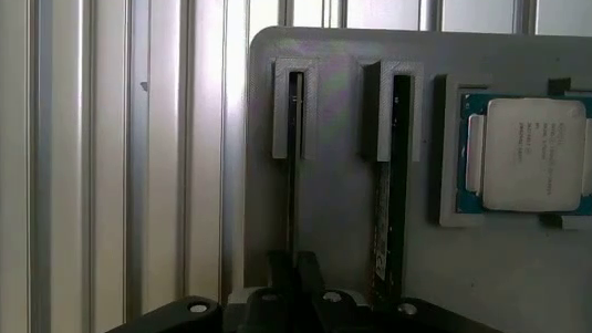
How much jaw opening does the square silver processor @ column 529, row 152 require (meters)? Answer: 0.038
Depth estimate for the grey holder plate @ column 338, row 225, please. (Unit: meters) Answer: 0.174
What distance is the square silver processor @ column 529, row 152 from the camera at (meters)? Answer: 0.160
